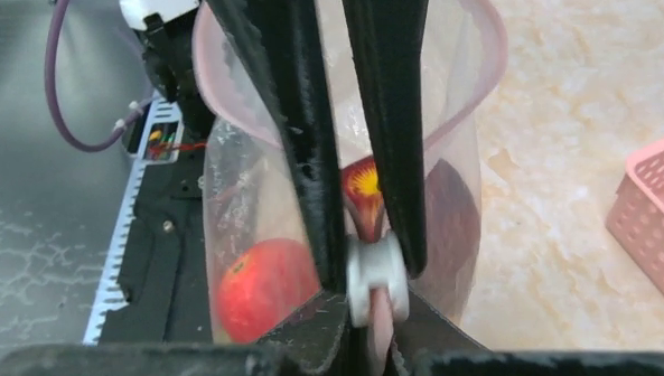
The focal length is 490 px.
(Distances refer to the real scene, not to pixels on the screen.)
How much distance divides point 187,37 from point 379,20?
0.381 meters

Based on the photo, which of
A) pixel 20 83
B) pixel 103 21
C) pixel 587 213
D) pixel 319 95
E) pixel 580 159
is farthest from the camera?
pixel 103 21

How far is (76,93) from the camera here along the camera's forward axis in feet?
1.945

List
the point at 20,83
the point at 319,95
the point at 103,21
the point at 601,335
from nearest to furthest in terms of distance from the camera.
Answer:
the point at 319,95 < the point at 601,335 < the point at 20,83 < the point at 103,21

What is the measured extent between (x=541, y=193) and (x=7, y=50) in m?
0.666

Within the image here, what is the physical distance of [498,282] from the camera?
40.2cm

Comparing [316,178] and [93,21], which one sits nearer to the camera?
[316,178]

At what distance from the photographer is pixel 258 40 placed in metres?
0.064

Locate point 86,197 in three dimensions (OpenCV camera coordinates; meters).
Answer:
(-0.240, 0.009, 0.502)

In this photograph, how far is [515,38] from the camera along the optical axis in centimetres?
57.5

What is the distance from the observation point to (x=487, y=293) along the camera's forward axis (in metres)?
0.399

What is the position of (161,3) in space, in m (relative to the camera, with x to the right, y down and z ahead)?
(-0.131, -0.143, 0.391)

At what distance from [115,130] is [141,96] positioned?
0.200 feet

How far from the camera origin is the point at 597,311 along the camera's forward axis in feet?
1.237

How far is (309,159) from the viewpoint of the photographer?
0.070 meters

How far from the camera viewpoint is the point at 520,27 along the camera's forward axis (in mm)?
585

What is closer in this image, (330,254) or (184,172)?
(330,254)

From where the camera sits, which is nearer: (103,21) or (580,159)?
(580,159)

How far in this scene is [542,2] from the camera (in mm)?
609

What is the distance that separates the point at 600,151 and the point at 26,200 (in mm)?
577

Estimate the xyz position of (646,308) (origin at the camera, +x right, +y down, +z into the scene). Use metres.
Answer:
(0.260, 0.100, 0.373)

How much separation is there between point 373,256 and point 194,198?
425mm

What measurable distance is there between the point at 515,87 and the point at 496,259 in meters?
0.219
